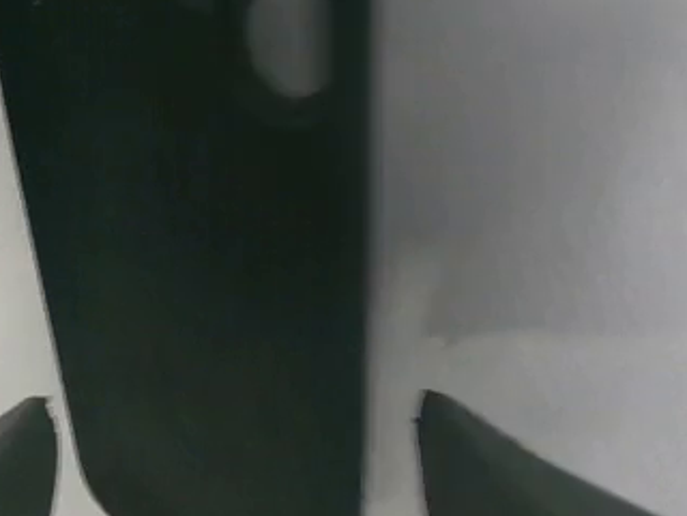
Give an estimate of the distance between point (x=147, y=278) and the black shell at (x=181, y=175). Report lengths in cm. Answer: About 2.6 cm, straight-line.
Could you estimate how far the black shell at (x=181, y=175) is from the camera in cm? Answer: It's roughly 15.8 cm from the lens.
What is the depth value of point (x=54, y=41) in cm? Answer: It's about 15.3 cm away.
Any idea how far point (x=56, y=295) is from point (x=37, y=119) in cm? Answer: Approximately 4.0 cm.
